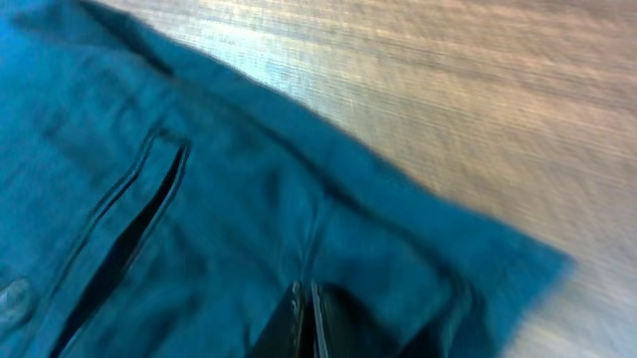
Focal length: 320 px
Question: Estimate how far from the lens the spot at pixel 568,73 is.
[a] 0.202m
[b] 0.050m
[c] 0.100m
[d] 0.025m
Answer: c

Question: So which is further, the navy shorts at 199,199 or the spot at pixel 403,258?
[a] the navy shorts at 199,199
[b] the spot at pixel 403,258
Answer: a

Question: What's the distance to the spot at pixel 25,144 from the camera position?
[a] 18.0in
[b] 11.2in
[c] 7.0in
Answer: c

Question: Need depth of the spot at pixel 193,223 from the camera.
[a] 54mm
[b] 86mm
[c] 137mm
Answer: c

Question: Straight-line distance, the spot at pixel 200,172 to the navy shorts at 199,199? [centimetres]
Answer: 1.1cm

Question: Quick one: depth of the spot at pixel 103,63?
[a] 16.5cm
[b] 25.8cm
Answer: a

